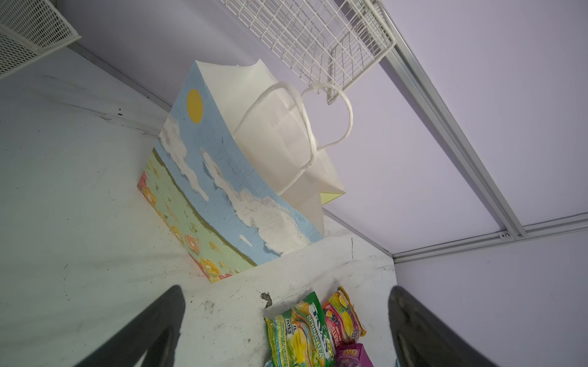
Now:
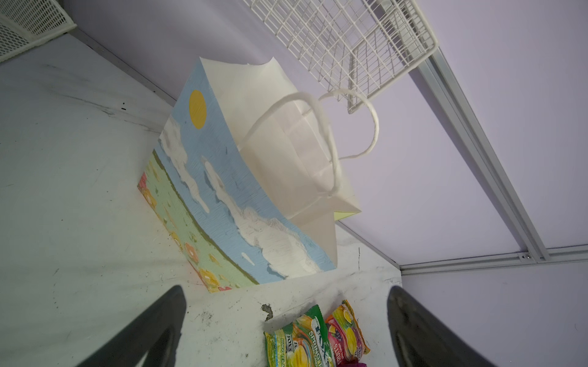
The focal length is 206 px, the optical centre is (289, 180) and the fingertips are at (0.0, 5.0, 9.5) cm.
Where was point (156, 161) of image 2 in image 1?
[155, 158]
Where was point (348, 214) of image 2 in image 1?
[335, 196]
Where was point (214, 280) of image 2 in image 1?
[215, 269]
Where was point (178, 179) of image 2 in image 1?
[178, 172]
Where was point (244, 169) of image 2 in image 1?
[239, 154]
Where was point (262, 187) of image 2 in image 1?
[255, 169]
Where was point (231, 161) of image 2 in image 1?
[227, 149]
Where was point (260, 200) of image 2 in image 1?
[254, 180]
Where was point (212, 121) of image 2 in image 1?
[209, 115]
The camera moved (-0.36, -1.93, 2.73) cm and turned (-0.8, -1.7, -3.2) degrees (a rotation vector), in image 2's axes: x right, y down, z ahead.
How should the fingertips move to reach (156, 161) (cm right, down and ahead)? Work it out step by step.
Same point in image 1: (155, 158)
Lens distortion: small, but non-square pixels can throw off triangulation
Estimated depth ~ 26.8 cm
Right of the camera = (x - centre x) * depth / focal length = (156 - 289) * 26.8 / 206 = -17.3 cm
Down from the camera = (y - centre y) * depth / focal length = (161 - 180) * 26.8 / 206 = -2.5 cm
From the fingertips = (right, down, depth) - fingertips = (-17.3, -2.5, 26.8) - (0.0, 5.0, 9.5) = (-17.3, -7.5, 17.3) cm
Would the fingertips close on that exact spot? no
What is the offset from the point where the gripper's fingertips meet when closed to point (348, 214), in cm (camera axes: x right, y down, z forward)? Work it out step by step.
Same point in image 1: (335, 196)
Lens distortion: small
Corrected for the turn = (335, 196) rotated by (0.8, 1.7, 3.2) degrees = (341, 196)
Shift in y = 196 - 214 = -18 px
Pixels from centre = 196 - 180 = 16 px
Depth = (focal length * move down - pixels from centre * move ahead) / shift = (206 * (-1.93) - 16 * 2.73) / (-18) = (-397.58 - 43.68) / (-18) = -441.26 / (-18) = 24.5 cm
Right of the camera ~ 7.1 cm
Down from the camera ~ 3.8 cm
From the fingertips = (right, down, depth) - fingertips = (7.1, 3.8, 24.5) - (0.0, 5.0, 9.5) = (7.1, -1.2, 15.0) cm
Would the fingertips close on that exact spot? no
